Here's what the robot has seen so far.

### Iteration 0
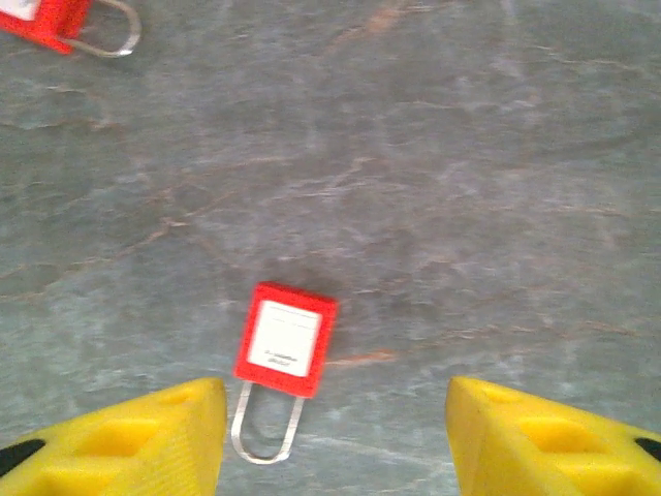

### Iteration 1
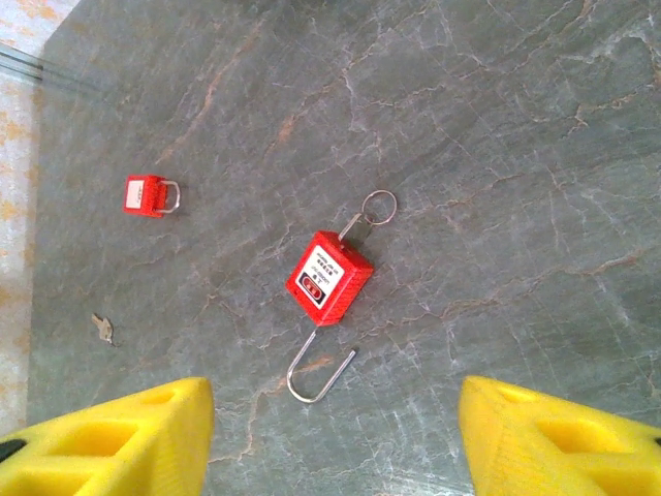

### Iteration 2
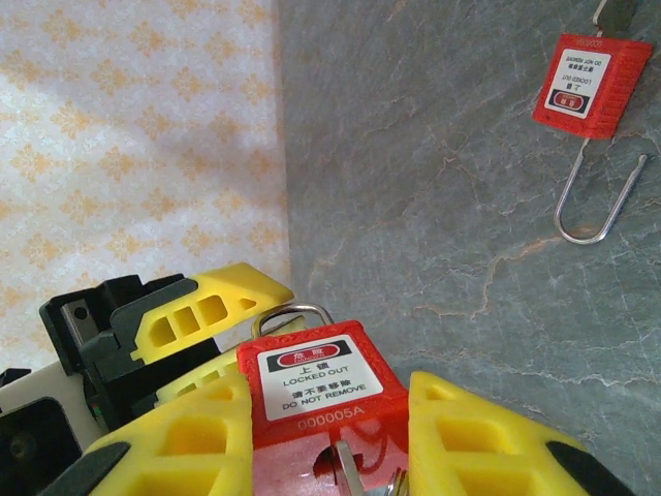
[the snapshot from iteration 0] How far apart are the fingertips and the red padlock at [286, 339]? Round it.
About 9 cm

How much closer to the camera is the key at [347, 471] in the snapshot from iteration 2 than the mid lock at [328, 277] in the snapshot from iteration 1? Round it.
16 cm

